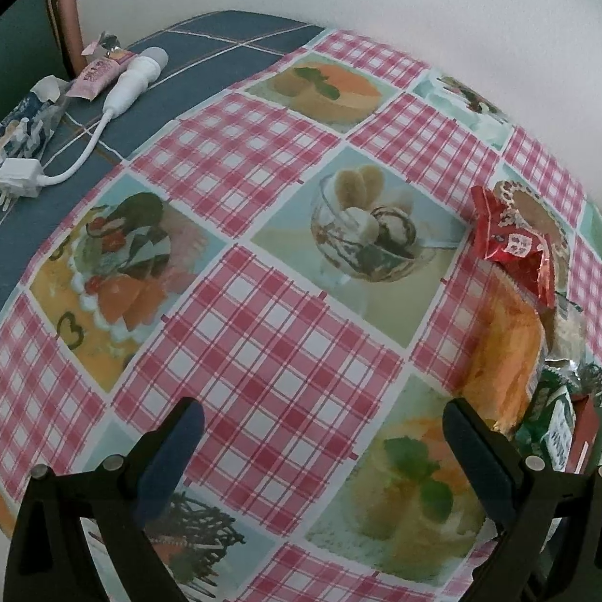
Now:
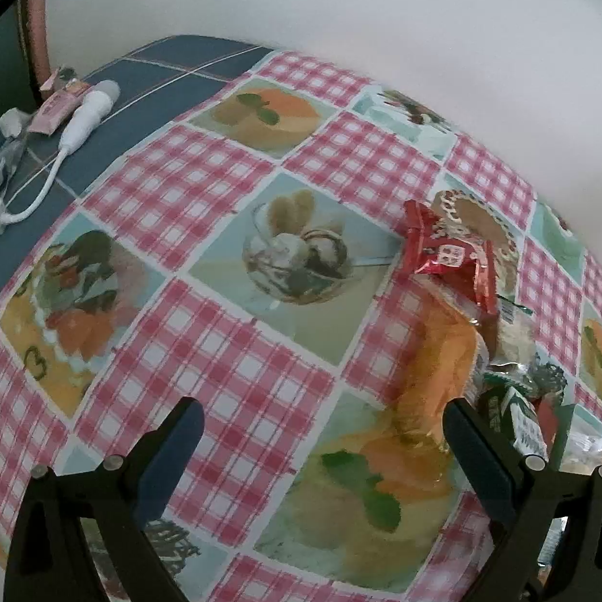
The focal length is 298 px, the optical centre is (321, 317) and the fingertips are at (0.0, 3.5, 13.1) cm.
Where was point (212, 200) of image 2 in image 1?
[276, 168]
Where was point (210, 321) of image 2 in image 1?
[275, 292]
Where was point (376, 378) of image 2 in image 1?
[442, 363]
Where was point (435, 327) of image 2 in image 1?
[502, 315]
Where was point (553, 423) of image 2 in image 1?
[596, 423]
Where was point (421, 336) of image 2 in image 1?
[484, 323]
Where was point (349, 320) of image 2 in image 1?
[418, 301]
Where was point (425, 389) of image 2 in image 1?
[496, 377]
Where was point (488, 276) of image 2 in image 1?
[549, 269]
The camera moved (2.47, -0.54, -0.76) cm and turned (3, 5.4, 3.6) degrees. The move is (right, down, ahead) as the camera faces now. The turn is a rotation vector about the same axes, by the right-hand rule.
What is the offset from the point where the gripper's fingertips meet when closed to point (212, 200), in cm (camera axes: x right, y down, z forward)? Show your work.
Same point in image 1: (276, 168)
Lens distortion: too large to triangulate
Depth ≈ 19.5 cm
Right of the camera ≈ -8.0 cm
Down from the camera ≈ -8.6 cm
From the fingertips = (right, down, depth) - fingertips = (-8.0, -8.6, 19.5) - (0.0, 3.5, 13.1) = (-8.0, -12.1, 6.4) cm
Would closing now pinch that exact spot? no
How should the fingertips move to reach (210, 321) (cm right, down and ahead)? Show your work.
Same point in image 1: (275, 292)
Lens distortion: too large to triangulate
Depth ≈ 16.7 cm
Right of the camera ≈ -6.5 cm
Down from the camera ≈ 0.2 cm
From the fingertips = (right, down, depth) - fingertips = (-6.5, 0.2, 16.7) - (0.0, 3.5, 13.1) = (-6.5, -3.3, 3.6) cm
Would closing now pinch that exact spot? no
